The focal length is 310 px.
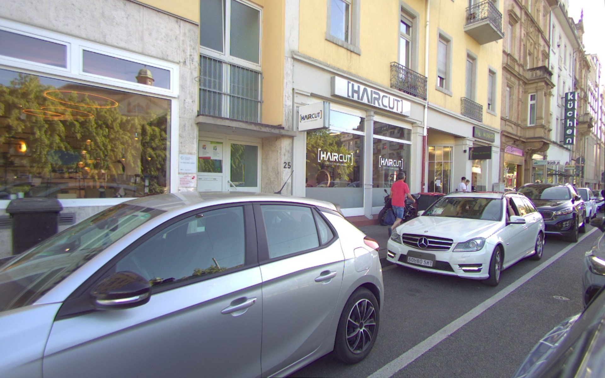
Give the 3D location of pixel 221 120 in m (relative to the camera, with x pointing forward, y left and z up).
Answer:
(6.39, 1.57, 1.27)

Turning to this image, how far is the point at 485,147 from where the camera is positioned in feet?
48.7

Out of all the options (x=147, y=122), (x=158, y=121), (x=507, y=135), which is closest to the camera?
(x=158, y=121)

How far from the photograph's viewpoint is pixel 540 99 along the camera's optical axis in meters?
20.6

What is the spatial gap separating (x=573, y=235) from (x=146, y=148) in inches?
468

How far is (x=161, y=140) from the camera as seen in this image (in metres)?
7.00

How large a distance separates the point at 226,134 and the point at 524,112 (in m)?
22.1

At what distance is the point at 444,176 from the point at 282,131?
1284cm

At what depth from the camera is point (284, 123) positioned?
774 cm

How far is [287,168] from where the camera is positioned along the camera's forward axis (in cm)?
782

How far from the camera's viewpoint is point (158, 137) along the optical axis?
720 centimetres

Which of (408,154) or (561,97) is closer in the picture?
(408,154)

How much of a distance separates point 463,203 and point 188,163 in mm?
5792

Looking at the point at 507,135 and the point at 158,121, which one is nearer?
the point at 158,121

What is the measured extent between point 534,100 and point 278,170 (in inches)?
855

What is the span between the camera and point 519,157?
20.4m

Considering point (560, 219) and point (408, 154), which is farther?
point (408, 154)

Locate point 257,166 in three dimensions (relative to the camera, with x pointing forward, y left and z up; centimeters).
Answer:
(830, 109, 49)

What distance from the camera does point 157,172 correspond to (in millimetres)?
7279

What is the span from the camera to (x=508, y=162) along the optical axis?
20.7 m

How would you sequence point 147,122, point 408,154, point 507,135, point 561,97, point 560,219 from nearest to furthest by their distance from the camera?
point 147,122 < point 560,219 < point 408,154 < point 507,135 < point 561,97

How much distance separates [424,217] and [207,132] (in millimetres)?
5075

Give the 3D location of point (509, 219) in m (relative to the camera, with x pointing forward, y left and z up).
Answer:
(5.47, -3.68, -0.57)
